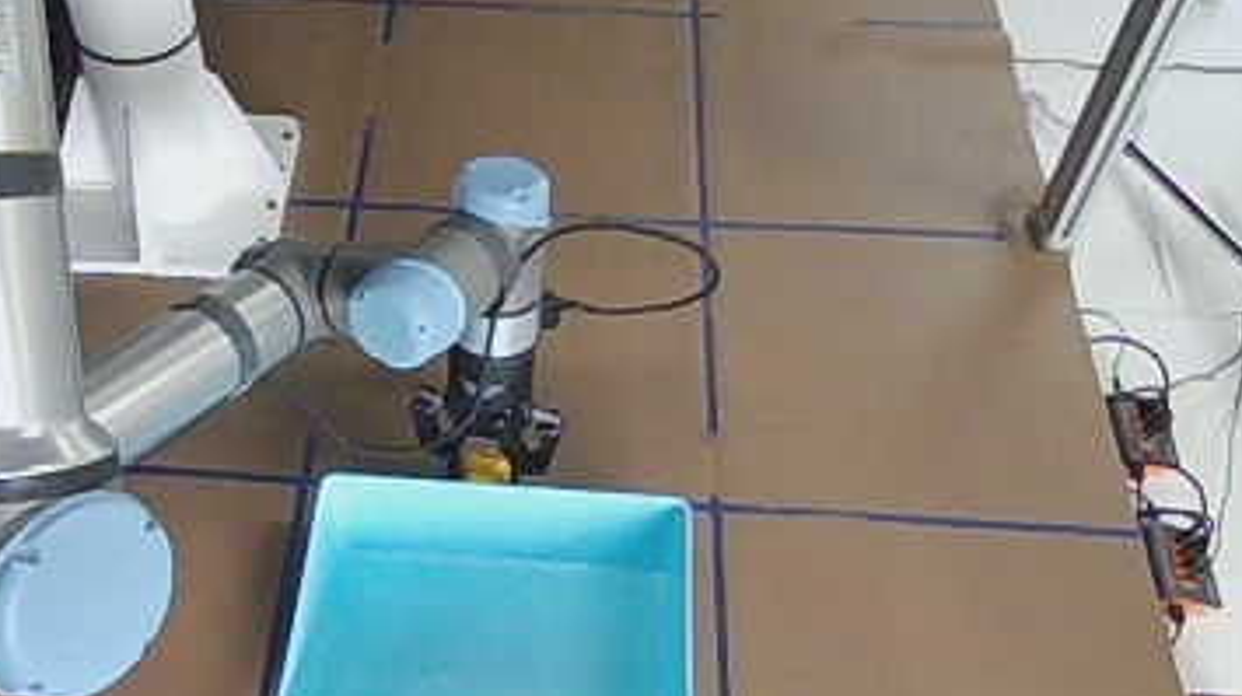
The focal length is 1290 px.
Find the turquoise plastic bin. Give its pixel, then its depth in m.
(509, 634), 1.149 m
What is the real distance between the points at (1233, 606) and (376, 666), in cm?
86.5
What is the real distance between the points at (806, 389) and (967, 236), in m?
0.309
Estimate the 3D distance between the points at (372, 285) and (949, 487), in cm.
64.1
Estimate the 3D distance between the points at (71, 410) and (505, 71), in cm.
111.0
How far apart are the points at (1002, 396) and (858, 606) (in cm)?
30.9
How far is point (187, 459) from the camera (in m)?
1.269
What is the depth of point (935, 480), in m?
1.258
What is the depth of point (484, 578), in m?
1.185
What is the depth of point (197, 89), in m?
1.337
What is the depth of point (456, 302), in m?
0.942
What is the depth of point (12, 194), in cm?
63.1
